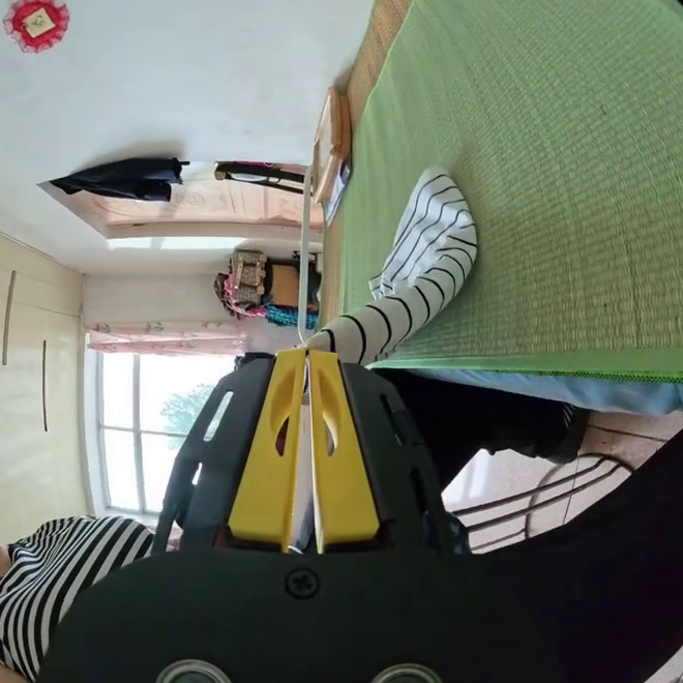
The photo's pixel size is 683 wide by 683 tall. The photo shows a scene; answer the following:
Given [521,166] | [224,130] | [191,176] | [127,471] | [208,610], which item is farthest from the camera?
[127,471]

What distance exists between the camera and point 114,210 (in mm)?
1859

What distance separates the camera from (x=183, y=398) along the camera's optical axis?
3.428 m

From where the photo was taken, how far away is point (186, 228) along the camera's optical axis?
7.576 ft

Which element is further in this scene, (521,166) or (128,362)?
(128,362)

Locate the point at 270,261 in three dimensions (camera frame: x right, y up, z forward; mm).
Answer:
(-733, 849, 2943)

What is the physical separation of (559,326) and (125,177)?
1.962 meters

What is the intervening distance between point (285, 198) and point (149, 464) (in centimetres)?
384.0

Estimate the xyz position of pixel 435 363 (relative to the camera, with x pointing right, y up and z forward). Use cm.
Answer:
(12.9, -3.0, 39.2)

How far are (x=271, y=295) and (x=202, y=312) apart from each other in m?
1.118

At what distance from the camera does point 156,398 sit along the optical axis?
132.07 inches

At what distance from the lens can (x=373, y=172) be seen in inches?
28.04

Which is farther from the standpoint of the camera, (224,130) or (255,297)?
(255,297)

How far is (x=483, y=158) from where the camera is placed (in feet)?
0.943

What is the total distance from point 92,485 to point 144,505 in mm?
851

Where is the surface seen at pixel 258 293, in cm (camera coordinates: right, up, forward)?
(-79.2, 46.6, 269.3)

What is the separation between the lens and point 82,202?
5.185 feet

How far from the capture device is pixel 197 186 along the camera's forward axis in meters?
1.706

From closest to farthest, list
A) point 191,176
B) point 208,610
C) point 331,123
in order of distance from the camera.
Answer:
point 208,610
point 331,123
point 191,176

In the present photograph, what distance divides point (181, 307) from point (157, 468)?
2.300m

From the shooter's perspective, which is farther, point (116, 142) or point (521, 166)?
point (116, 142)

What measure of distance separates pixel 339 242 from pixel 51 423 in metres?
4.053

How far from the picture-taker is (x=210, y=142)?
48.91 inches
